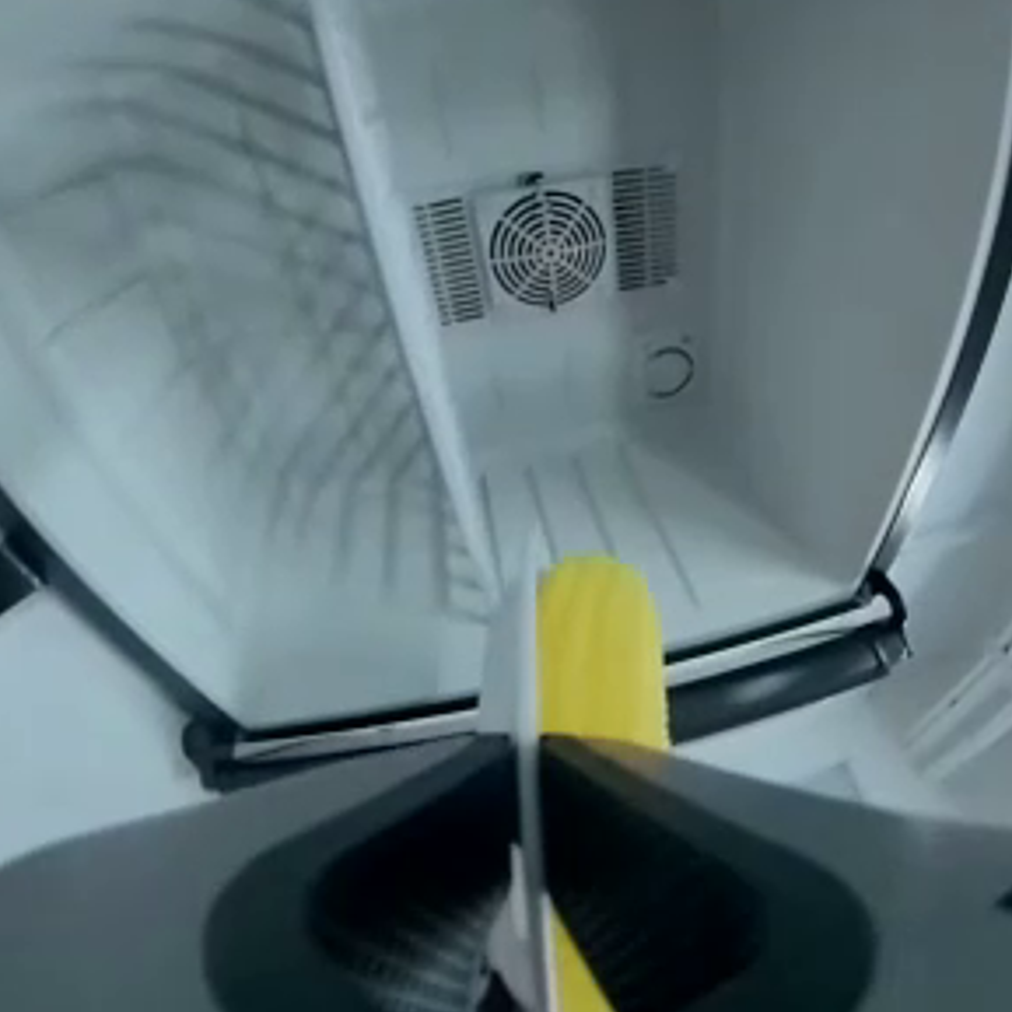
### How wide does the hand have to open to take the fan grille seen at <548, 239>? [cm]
Roughly 7.7 cm.

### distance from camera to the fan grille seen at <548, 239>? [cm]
Roughly 33.7 cm.

